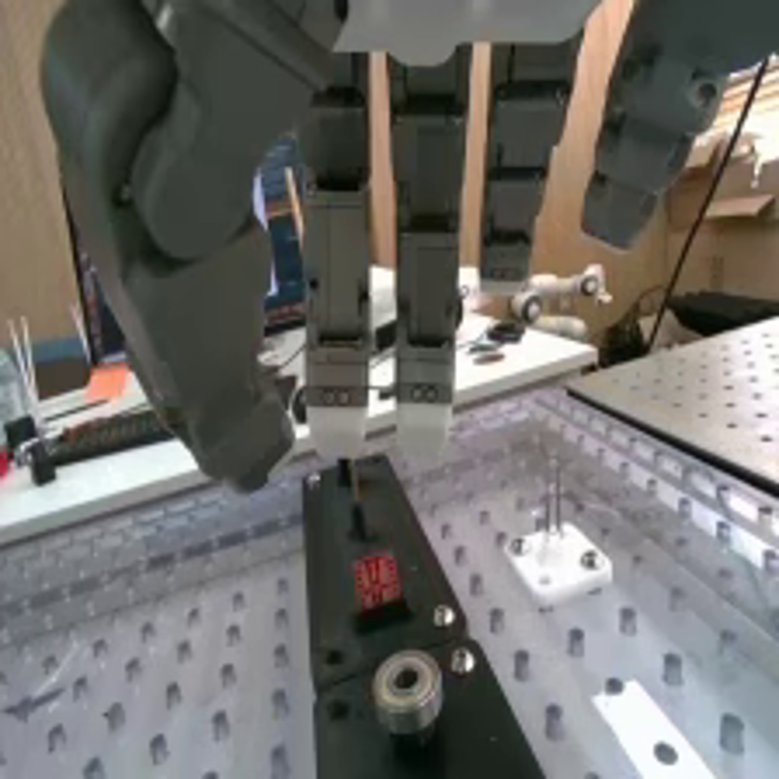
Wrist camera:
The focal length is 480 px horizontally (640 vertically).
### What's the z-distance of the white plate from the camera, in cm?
Around 22.5cm

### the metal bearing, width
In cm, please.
Around 2.3cm

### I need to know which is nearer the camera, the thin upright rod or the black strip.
The black strip

